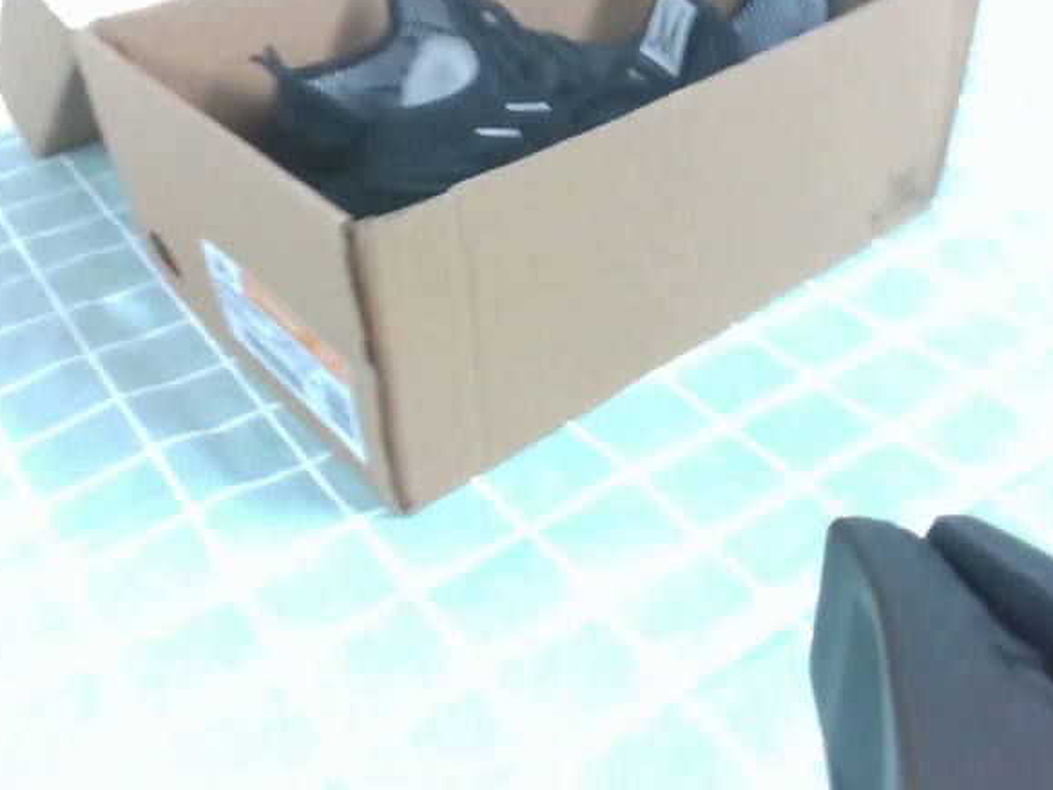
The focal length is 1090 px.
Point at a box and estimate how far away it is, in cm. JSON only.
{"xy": [640, 265], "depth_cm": 40.3}
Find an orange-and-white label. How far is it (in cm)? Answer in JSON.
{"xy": [287, 346], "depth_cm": 40.0}
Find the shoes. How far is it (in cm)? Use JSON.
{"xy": [459, 93], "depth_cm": 47.3}
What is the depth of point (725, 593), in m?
0.359
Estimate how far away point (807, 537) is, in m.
0.376
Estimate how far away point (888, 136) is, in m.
0.479
